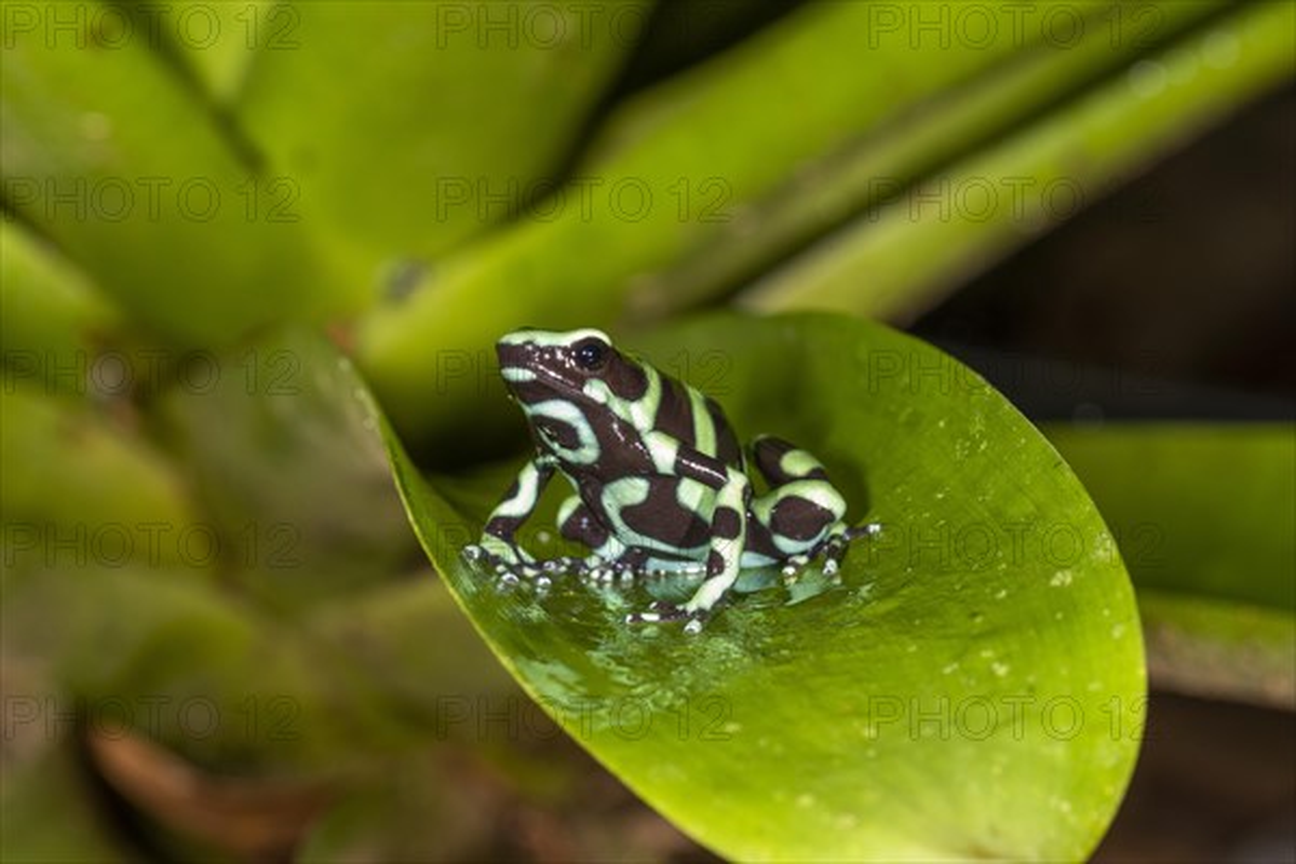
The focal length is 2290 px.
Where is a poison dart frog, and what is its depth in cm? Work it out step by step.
Pixel: (651, 476)
Opposite edges: (504, 381), (837, 562)
Size in the image = sqrt((837 - 504)^2 + (562 - 381)^2) = 379 px
Actual size: about 3.1 cm
Distance from the camera = focal length * actual size / size in the image = 2290 * 3.1 / 379 = 18.7 cm
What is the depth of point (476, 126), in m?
0.210
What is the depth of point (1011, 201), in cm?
22.5
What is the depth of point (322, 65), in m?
0.199
